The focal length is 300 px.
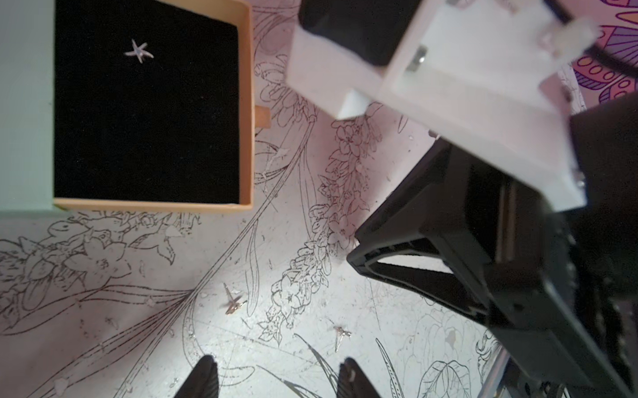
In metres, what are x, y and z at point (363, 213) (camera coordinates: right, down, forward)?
(0.028, 0.010, 0.205)

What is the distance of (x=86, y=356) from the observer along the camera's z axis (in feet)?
0.357

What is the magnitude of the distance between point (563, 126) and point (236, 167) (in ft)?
0.367

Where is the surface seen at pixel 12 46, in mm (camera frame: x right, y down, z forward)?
(-92, -43, 79)

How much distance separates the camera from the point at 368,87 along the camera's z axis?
92mm

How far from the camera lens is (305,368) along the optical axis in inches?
6.61

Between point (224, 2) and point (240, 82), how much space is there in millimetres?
31

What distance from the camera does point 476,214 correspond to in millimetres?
107

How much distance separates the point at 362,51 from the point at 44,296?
0.141m

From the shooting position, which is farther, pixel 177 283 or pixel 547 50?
pixel 177 283

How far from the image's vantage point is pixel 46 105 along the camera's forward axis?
83mm

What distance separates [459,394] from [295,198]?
200mm

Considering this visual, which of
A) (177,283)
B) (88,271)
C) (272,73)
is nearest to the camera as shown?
(88,271)

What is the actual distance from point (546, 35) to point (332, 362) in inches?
6.63

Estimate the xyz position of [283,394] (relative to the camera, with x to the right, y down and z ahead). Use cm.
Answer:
(-2.0, 9.9, 15.8)

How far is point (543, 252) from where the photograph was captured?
0.083m

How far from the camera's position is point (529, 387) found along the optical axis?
0.281 metres

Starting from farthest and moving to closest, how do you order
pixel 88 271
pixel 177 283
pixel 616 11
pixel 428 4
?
1. pixel 616 11
2. pixel 177 283
3. pixel 88 271
4. pixel 428 4

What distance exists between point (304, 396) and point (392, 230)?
0.335 ft

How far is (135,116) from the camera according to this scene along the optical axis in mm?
108

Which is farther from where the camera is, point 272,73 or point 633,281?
point 272,73

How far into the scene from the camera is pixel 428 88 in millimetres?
86
